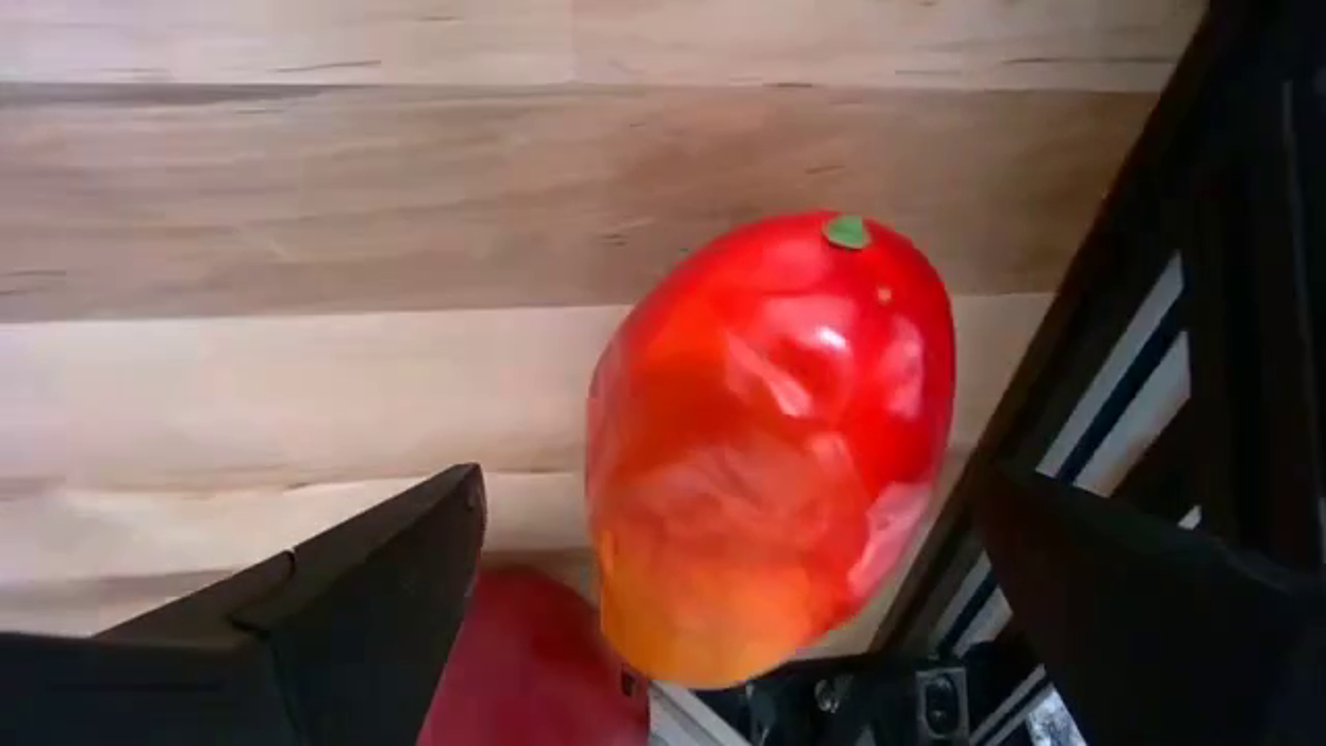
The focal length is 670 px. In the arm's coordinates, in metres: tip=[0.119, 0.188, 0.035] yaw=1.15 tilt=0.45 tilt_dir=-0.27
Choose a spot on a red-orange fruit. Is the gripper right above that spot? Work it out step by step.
Red-orange fruit: at (767, 434)
Where the gripper would land: (741, 485)
Gap right in the image ≈ 0.003 m
Gap up in the image ≈ 0.013 m
Image right, in the arm's axes = (cos(yaw), sin(yaw)) = (cos(1.15), sin(1.15)) = (0.408, 0.913)
Image up, in the arm's axes = (-sin(yaw), cos(yaw)) = (-0.913, 0.408)
Move = gap right × image right + gap up × image up = 0.003 × (0.408, 0.913) + 0.013 × (-0.913, 0.408) = (-0.011, 0.008) m
New position = tip + move = (0.119, 0.188) + (-0.011, 0.008) = (0.108, 0.196) m
Length of the move = √((-0.011)² + 0.008²) = 0.014 m
Lined up (within 0.02 m)? 0.014 < 0.02, so yes
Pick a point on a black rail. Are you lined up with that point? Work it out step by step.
Black rail: at (1152, 382)
Where the gripper would land: (741, 485)
Gap right in the image ≈ 0.096 m
Gap up in the image ≈ -0.014 m (measured in the arm's xy plane; from this camera angle, the point appears above the landing spot)
Image right, in the arm's axes = (cos(yaw), sin(yaw)) = (cos(1.15), sin(1.15)) = (0.408, 0.913)
Image up, in the arm's axes = (-sin(yaw), cos(yaw)) = (-0.913, 0.408)
Move = gap right × image right + gap up × image up = 0.096 × (0.408, 0.913) + (-0.014) × (-0.913, 0.408) = (0.052, 0.082) m
New position = tip + move = (0.119, 0.188) + (0.052, 0.082) = (0.171, 0.270) m
Length of the move = √(0.052² + 0.082²) = 0.097 m
Lined up (within 0.02 m)? 0.097 ≥ 0.02, so no
